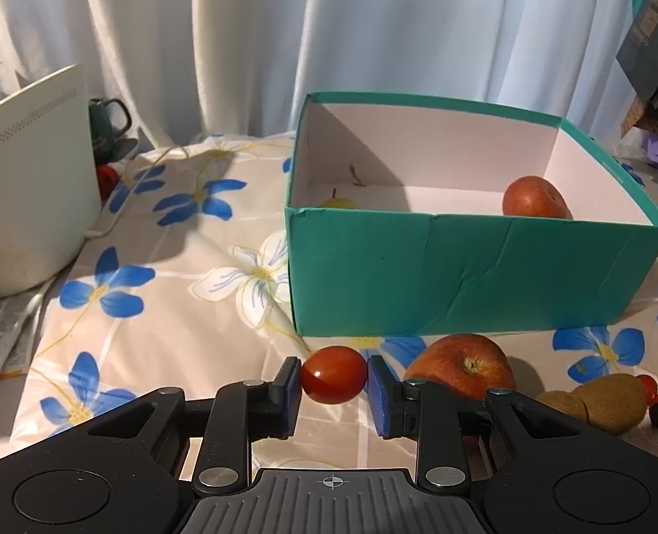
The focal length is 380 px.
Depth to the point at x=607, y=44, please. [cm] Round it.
approximately 46 centimeters
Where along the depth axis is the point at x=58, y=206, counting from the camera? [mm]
approximately 310 millimeters
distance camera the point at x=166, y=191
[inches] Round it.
approximately 16 inches
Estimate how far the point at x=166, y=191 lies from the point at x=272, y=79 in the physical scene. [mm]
approximately 225 millimeters
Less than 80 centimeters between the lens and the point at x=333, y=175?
yes
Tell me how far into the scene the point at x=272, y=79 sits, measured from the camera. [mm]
approximately 496 millimeters
